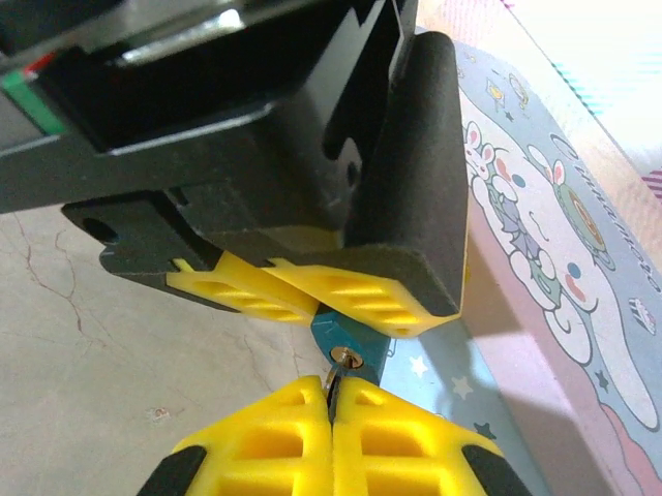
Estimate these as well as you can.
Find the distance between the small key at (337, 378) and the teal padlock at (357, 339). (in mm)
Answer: Best guess: 10 millimetres.
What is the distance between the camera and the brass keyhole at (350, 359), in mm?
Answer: Approximately 99 millimetres.
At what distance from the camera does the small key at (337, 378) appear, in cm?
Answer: Somewhere near 9.1 centimetres.
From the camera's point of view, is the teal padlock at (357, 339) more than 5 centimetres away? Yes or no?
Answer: Yes.
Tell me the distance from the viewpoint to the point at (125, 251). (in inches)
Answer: Somewhere near 2.7 inches.
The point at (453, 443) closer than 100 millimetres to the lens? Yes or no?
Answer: Yes.
